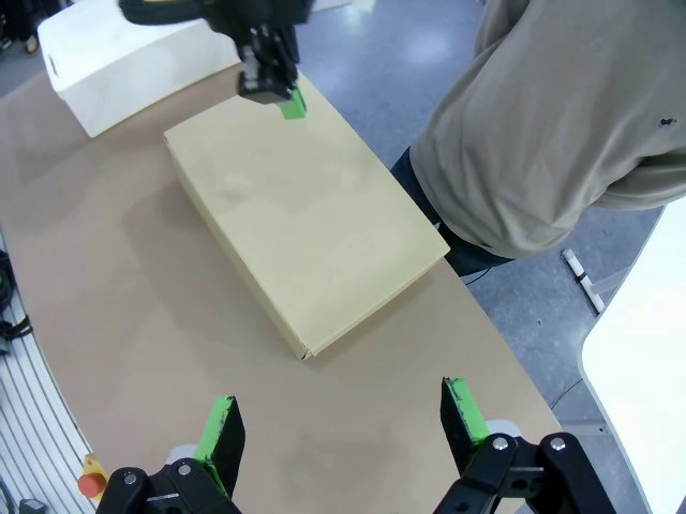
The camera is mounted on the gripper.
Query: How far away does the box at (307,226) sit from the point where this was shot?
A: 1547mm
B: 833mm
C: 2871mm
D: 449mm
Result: D: 449mm
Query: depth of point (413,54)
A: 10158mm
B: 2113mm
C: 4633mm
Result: B: 2113mm
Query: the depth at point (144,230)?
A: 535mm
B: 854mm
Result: A: 535mm
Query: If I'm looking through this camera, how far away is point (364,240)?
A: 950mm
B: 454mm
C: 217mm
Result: B: 454mm
